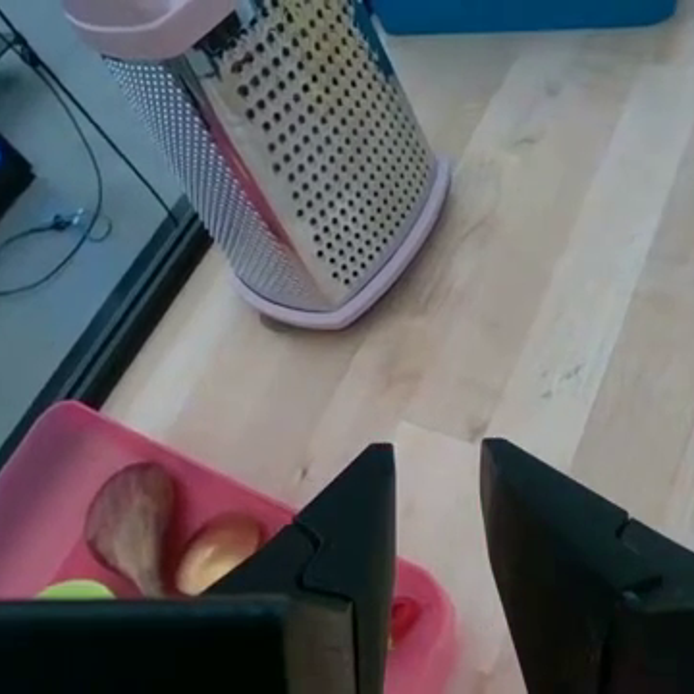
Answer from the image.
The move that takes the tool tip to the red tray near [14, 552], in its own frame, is 23.0 cm to the left, 18.7 cm down and 21.6 cm forward.
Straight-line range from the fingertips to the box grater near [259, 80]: 22.6 cm.
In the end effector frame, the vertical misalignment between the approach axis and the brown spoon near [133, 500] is 14.9 cm down.
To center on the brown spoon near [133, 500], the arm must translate left.
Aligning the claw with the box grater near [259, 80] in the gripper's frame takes 6.2 cm to the left and 7.5 cm up.
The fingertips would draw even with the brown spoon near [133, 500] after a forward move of 21.5 cm.
